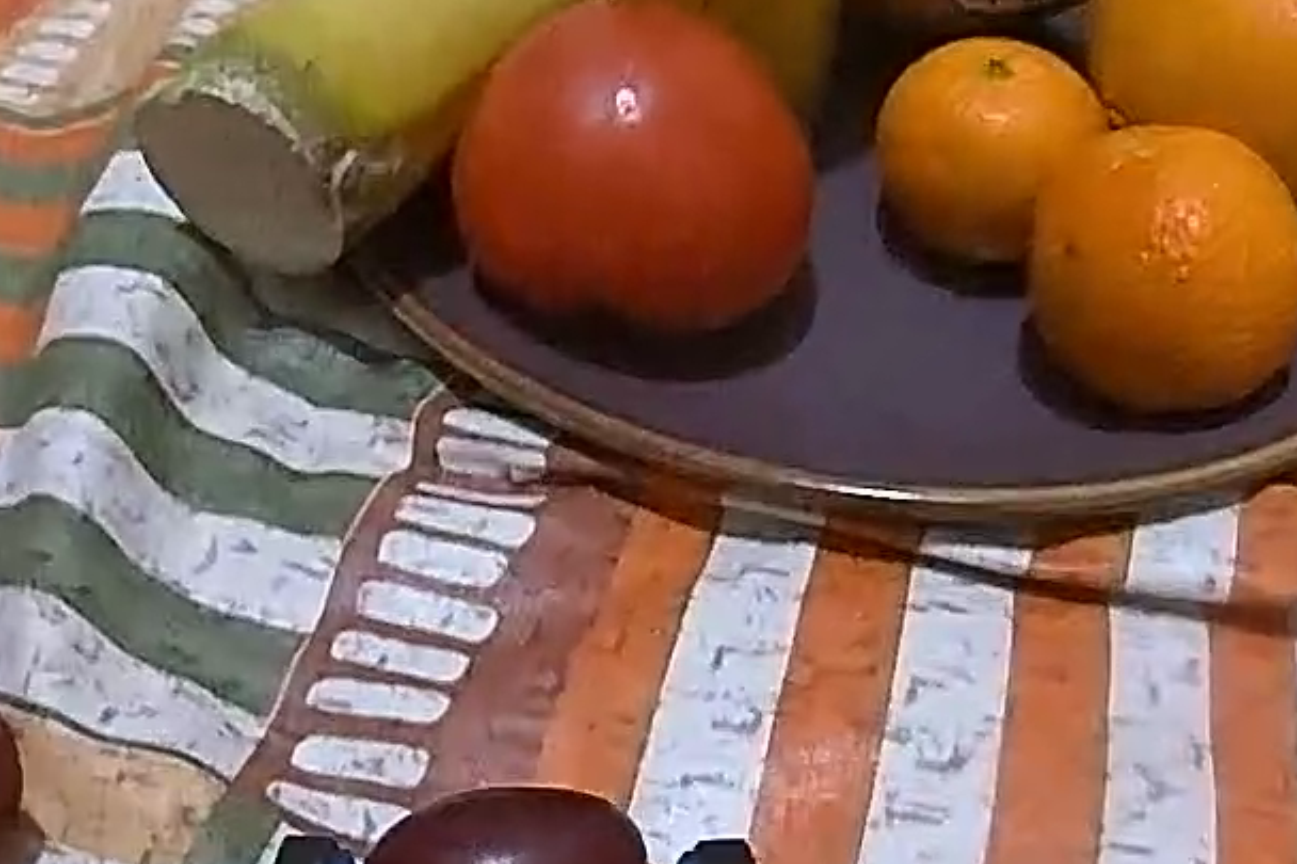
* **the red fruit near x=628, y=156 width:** 4 cm
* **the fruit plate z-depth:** 16 cm
